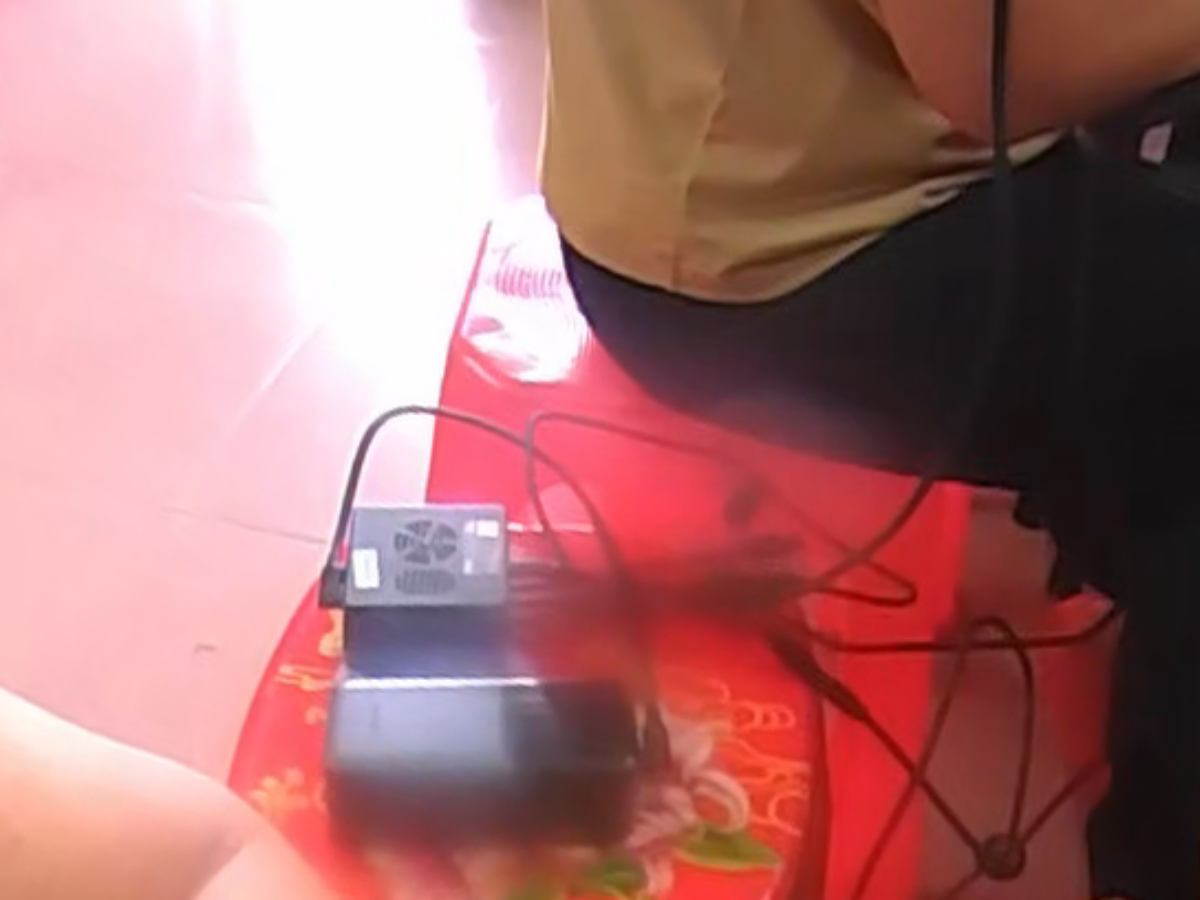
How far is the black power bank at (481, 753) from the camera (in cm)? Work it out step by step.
Edges: (323, 763), (640, 763)
True span ≈ 13.6 cm
Span in the image = 640 - 323 = 317 px
Focal length ≈ 1580 px
Distance from the camera = focal length × true span / span in the image = 1580 × 13.6 / 317 = 67.8 cm
